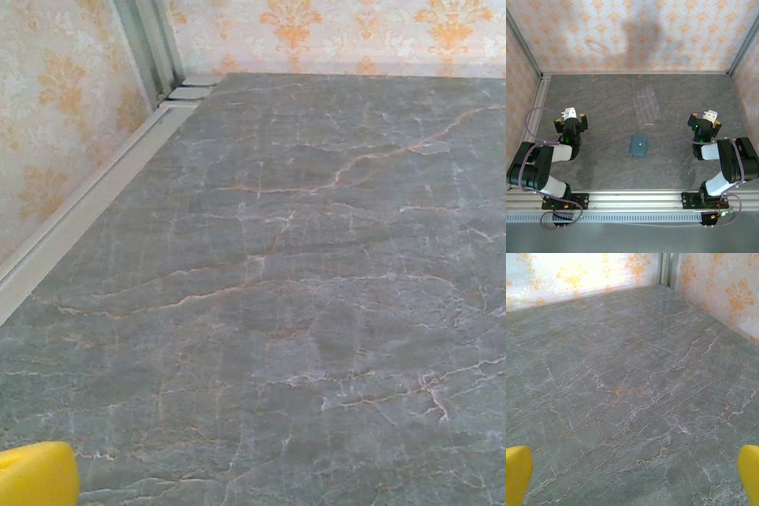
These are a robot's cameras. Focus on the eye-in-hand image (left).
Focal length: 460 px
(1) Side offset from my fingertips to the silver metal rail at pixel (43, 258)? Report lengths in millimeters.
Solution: Around 163 mm to the left.
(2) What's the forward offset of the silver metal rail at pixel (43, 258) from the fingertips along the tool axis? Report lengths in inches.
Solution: The silver metal rail at pixel (43, 258): 7.7 in.
